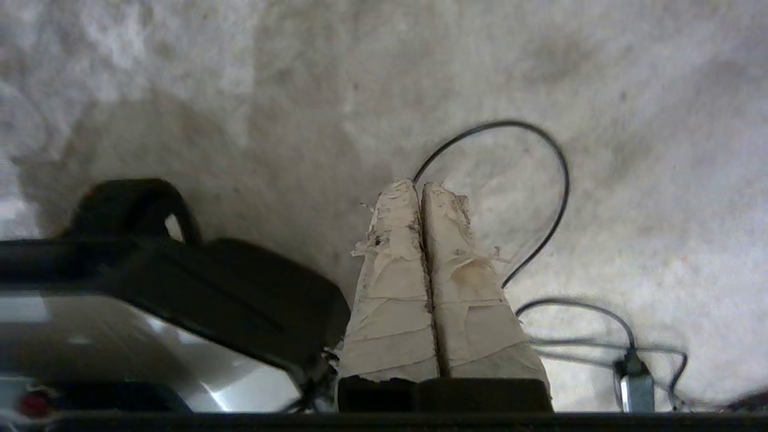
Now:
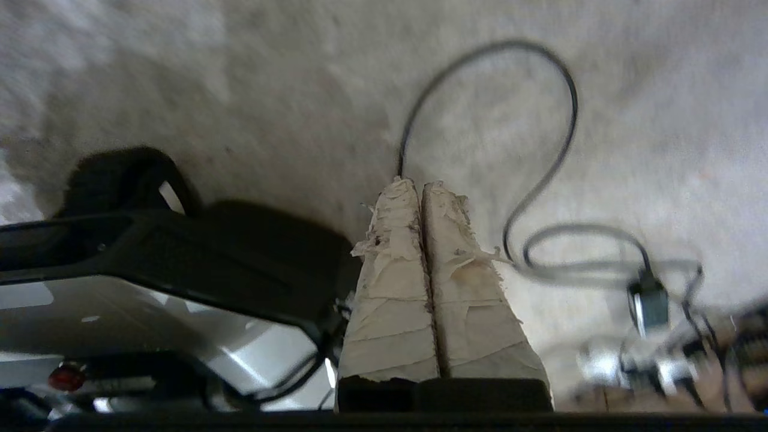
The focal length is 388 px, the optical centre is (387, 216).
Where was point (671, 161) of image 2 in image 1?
[656, 245]
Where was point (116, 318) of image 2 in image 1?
[106, 341]
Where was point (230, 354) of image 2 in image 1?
[212, 393]
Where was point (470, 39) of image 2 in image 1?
[475, 115]
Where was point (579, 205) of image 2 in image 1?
[568, 278]
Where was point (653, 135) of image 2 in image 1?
[638, 219]
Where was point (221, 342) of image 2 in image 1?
[205, 378]
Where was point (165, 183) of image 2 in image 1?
[172, 216]
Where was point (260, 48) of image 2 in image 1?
[283, 102]
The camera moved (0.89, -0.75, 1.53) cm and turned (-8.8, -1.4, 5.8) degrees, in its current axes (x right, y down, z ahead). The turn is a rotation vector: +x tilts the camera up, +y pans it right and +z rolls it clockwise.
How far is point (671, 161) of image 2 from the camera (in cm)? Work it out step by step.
In image 1: (656, 245)
Lens distortion: small
With the camera's turn undone = (656, 245) rotated by (8.8, 1.4, -5.8) degrees = (670, 157)
Disparity in y = 157 - 161 = -4 px, too small to triangulate
Estimated depth ≈ 49.5 cm
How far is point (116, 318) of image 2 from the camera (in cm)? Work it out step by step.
In image 1: (106, 341)
Lens distortion: small
With the camera's turn undone = (106, 341) rotated by (8.8, 1.4, -5.8) degrees = (141, 302)
Disparity in x = 141 - 116 = 25 px
Pixels from centre = 141 - 387 = -246 px
Depth = (focal length × move right - pixels from centre × move ahead) / disparity = (388 × 0.89 - (-246) × 1.53) / 25 = (345.32 - (-376.38)) / 25 = 721.7 / 25 = 28.9 cm
